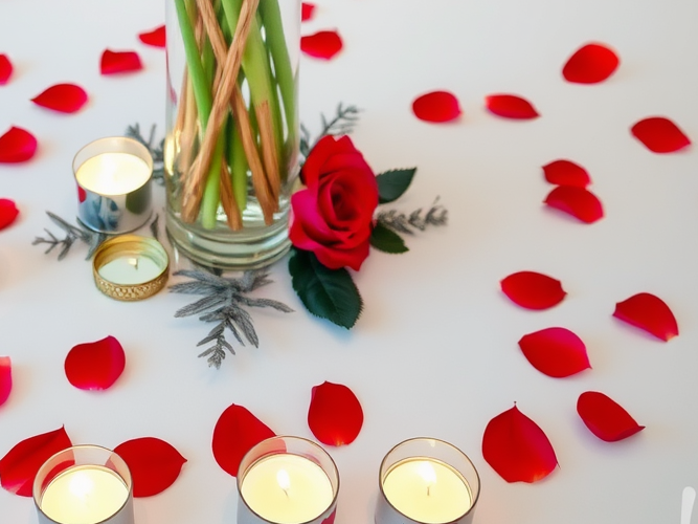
<question>Grasp planning: width of the red rose @ <335, 204>?</question>
<answer>1.9 inches</answer>
<question>Along the viewing direction, how far away is the tall glass vase?</question>
<answer>38.6 inches</answer>
